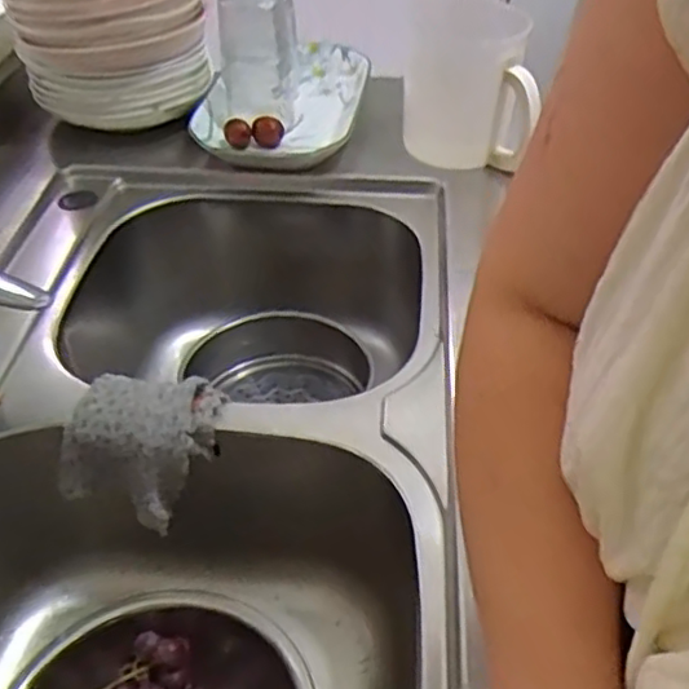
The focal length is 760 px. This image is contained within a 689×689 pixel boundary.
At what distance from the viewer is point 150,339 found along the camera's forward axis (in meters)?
0.907

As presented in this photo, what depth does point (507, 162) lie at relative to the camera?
84.6 centimetres

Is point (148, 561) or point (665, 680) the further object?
point (148, 561)

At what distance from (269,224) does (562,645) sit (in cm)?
66.3

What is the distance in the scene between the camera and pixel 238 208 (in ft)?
2.827

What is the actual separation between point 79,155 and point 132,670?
539 mm

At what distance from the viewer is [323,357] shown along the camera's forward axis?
0.855m

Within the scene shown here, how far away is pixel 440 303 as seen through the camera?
676 mm

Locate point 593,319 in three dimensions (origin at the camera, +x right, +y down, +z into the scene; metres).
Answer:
(0.087, -0.008, 0.262)

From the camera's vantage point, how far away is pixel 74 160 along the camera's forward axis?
0.845 metres

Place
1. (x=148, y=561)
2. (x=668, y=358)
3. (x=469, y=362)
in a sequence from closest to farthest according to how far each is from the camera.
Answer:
(x=668, y=358), (x=469, y=362), (x=148, y=561)

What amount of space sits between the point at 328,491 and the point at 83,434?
18.6cm

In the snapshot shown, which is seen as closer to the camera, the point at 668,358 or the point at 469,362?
the point at 668,358

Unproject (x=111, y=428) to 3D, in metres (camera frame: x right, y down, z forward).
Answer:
(-0.171, 0.063, 0.566)

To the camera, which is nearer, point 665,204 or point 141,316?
point 665,204

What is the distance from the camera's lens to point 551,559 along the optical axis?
0.298 metres

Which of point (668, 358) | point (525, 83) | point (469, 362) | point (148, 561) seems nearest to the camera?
point (668, 358)

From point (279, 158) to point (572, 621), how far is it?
0.628 meters

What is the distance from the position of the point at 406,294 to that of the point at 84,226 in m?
0.335

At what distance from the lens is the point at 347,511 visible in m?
0.583

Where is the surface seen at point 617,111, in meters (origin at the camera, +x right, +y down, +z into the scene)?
(0.089, -0.075, 0.251)

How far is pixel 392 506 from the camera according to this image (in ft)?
1.831

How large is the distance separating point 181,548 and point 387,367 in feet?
1.072
